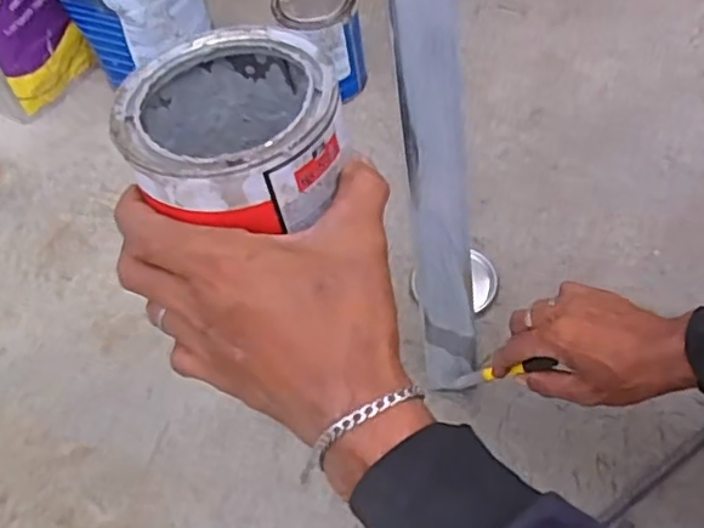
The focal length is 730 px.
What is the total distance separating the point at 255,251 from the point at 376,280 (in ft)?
0.171

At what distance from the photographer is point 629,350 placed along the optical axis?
1.648 feet

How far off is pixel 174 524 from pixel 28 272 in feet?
1.167

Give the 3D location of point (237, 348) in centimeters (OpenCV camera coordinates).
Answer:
(-4.7, 3.5, 30.6)

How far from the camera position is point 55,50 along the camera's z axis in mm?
982

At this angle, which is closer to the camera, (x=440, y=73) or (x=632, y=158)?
(x=440, y=73)

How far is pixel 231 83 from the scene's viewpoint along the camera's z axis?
1.291 ft

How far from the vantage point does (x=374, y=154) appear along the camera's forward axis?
890mm

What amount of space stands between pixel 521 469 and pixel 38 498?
1.477 ft

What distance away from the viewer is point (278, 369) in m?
0.297

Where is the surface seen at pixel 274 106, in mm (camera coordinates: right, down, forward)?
(-43, -89, 408)

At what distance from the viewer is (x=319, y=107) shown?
12.91 inches

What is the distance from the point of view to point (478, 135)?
90.0cm

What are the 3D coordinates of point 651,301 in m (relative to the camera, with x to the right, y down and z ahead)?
(0.316, 0.040, 0.749)

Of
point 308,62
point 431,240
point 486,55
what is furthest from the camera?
point 486,55

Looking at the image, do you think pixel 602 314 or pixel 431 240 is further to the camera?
pixel 431 240

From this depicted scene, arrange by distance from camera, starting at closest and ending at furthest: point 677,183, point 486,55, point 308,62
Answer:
point 308,62, point 677,183, point 486,55

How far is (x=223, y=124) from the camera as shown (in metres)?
0.412

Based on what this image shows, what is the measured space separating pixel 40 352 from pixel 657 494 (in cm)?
63.1

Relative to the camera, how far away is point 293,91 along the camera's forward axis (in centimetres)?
39.5

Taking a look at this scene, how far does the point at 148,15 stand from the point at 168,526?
0.578 m

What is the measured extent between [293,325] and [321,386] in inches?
1.03
